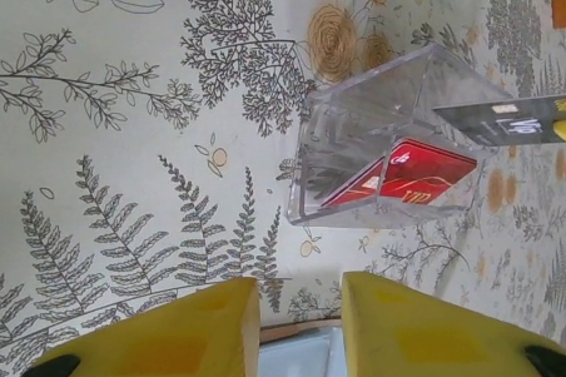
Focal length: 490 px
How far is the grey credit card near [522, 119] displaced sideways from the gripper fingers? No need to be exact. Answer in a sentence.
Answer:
Measured left/right from the fingertips, the grey credit card near [522, 119] sits 4 in right.
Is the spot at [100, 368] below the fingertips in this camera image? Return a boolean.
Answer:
True.
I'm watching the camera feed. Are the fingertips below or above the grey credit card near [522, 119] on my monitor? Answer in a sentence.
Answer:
In the photo, the fingertips are below the grey credit card near [522, 119].
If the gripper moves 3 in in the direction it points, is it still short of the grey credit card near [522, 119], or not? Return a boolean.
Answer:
true
